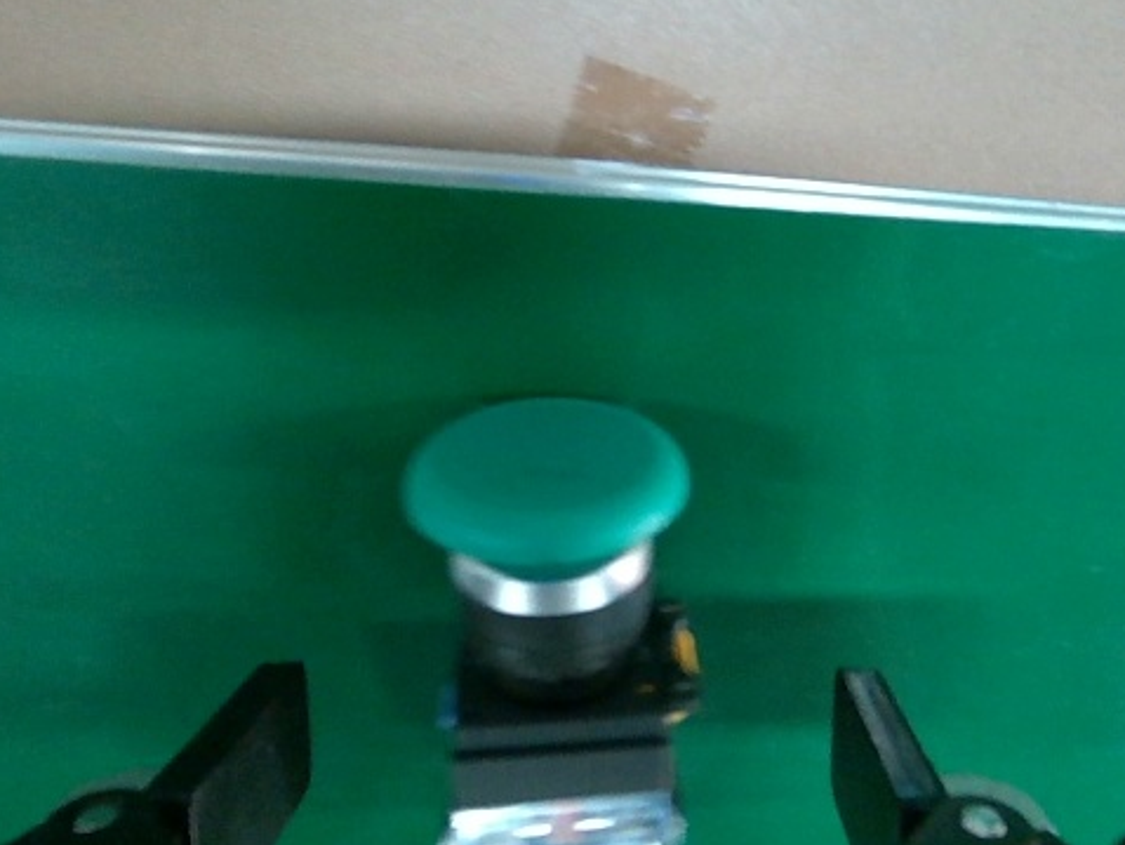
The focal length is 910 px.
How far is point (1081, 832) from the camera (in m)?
0.184
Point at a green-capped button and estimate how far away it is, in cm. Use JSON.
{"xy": [542, 486], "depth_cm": 13.7}
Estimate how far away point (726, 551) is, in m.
0.156
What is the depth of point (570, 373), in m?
0.143
